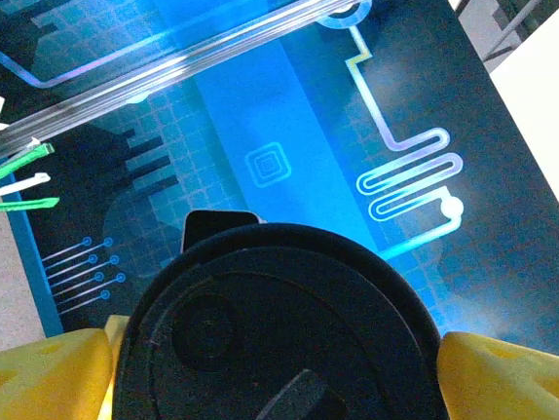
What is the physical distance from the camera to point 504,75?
2.085 m

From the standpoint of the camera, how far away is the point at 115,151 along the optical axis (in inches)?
29.39

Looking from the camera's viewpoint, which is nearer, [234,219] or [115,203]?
[234,219]

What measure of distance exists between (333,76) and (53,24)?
0.487m

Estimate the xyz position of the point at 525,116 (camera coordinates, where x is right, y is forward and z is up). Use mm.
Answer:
(1271, 1984, 483)

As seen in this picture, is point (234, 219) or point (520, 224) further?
point (520, 224)

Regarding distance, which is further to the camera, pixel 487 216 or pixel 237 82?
pixel 237 82

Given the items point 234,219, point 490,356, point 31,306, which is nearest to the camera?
point 490,356

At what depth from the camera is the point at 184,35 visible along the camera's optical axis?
2.310 ft

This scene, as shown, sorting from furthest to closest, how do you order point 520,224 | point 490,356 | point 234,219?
point 520,224, point 234,219, point 490,356

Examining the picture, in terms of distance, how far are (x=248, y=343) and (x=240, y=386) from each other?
0.010m

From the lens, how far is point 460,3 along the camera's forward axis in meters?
2.273

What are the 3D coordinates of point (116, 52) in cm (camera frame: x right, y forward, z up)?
(-29.3, 66.7, 28.3)

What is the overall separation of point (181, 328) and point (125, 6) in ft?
2.104

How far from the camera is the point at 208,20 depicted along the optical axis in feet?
2.285

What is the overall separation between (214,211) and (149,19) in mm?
572

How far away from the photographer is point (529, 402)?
0.204 ft

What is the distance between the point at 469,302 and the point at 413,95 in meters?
0.395

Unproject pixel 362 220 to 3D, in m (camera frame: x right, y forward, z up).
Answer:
(0.153, 0.702, -0.020)

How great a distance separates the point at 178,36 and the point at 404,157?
47.9cm

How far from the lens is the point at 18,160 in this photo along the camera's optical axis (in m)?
0.471

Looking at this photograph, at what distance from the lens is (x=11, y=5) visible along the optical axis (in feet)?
1.657

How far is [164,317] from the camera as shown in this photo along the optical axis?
3.80 inches
